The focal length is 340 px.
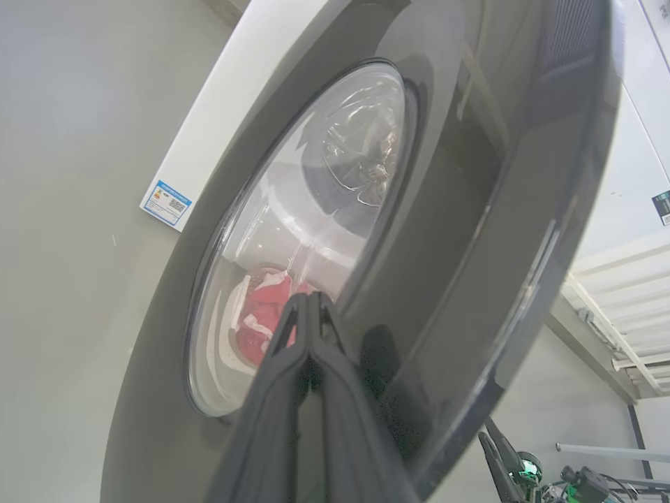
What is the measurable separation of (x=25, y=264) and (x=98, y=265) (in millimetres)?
110

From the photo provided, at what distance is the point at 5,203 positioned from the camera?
530 mm

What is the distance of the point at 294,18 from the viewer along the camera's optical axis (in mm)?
359

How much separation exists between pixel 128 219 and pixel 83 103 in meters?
0.288

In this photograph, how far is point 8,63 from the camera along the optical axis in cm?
59.9

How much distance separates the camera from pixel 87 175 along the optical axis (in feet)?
2.109

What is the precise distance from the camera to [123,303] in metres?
0.610

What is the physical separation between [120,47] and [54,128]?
319mm

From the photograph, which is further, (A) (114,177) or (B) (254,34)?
(A) (114,177)

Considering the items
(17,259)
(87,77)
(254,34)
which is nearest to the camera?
(254,34)

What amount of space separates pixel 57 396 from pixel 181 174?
405 mm

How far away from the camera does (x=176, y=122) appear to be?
0.831m

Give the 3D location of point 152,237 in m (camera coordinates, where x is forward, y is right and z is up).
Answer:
(0.692, -0.388, 0.027)

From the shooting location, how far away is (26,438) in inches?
17.81

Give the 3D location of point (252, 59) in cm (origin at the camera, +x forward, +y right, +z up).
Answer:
(39.3, -9.9, 23.0)

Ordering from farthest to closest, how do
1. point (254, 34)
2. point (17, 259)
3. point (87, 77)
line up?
point (87, 77) → point (17, 259) → point (254, 34)

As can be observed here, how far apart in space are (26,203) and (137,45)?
54.2cm

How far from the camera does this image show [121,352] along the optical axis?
0.578 m

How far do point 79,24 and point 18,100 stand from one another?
287 millimetres

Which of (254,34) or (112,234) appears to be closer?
(254,34)

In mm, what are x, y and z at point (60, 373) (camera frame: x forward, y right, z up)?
(509, -444, -199)

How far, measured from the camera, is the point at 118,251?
63.6 cm

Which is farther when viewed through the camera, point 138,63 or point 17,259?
point 138,63
